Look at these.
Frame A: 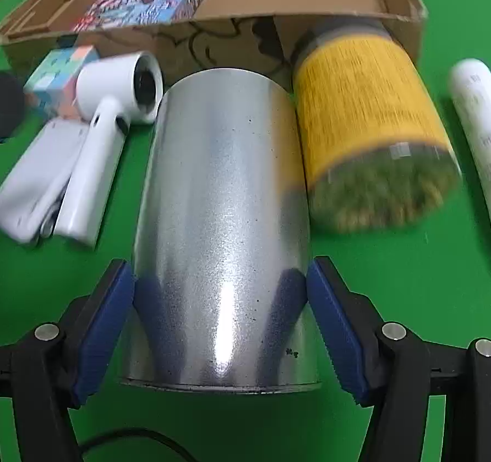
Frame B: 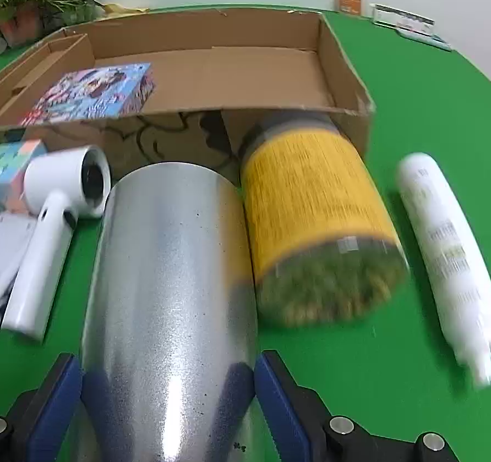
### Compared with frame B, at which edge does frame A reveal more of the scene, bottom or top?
bottom

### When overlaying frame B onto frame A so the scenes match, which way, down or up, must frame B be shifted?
up

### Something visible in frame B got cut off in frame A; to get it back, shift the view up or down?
up

